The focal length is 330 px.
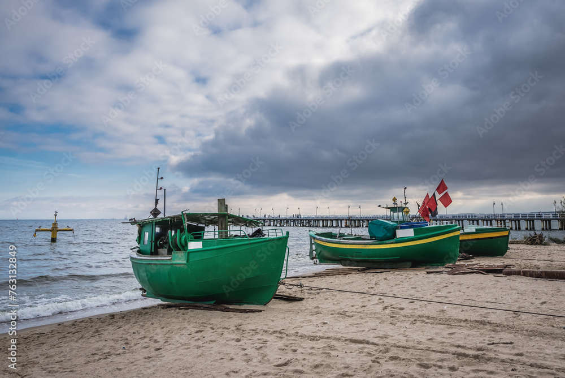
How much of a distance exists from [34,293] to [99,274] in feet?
16.4

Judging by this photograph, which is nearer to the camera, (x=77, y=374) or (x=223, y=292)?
(x=77, y=374)

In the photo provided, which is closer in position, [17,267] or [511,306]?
[511,306]

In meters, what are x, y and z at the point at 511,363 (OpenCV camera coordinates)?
(3.02, 2.29, 4.30)

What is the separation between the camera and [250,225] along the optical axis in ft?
35.6

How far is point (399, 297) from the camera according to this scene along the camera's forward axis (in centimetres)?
891

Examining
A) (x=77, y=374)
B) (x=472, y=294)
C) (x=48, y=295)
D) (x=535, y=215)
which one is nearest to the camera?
(x=77, y=374)

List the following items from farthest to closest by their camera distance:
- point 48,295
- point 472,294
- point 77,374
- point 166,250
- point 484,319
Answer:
1. point 48,295
2. point 166,250
3. point 472,294
4. point 484,319
5. point 77,374

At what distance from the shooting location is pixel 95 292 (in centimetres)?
1408

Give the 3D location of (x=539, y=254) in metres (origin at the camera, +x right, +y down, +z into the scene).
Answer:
(15.65, 3.97, 19.84)

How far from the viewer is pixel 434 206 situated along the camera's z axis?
65.1ft

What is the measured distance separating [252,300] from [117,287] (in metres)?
9.27

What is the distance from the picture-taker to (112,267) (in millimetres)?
21844

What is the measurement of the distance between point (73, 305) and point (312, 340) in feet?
32.5

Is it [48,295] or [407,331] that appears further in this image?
[48,295]

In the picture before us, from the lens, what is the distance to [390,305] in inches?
323

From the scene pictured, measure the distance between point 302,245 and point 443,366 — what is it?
1400 inches

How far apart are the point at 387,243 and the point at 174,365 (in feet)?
39.3

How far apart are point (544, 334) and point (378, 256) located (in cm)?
1027

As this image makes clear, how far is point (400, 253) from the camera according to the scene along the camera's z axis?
15023 mm

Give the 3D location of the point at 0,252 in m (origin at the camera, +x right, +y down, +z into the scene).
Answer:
(-25.80, 5.77, 29.89)

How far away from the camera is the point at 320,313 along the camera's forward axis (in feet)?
25.8

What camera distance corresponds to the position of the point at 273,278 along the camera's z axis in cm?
896
